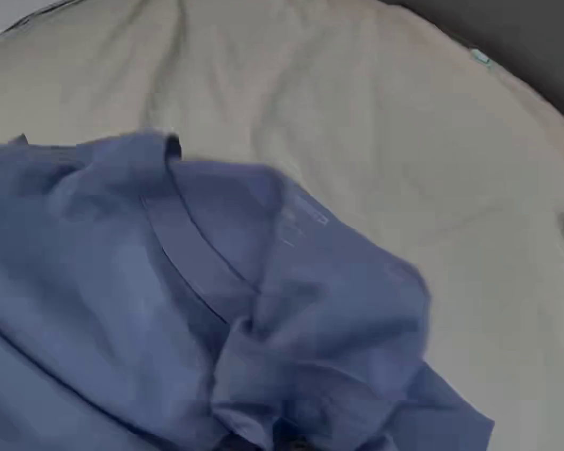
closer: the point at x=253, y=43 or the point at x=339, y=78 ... the point at x=339, y=78
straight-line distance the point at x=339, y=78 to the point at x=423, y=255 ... 6.7 in
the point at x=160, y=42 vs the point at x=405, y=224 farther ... the point at x=160, y=42
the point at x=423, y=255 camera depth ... 5.7 in
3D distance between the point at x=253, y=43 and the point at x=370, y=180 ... 8.2 in
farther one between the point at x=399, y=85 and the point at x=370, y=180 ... the point at x=399, y=85
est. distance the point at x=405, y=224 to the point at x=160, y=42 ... 11.7 in
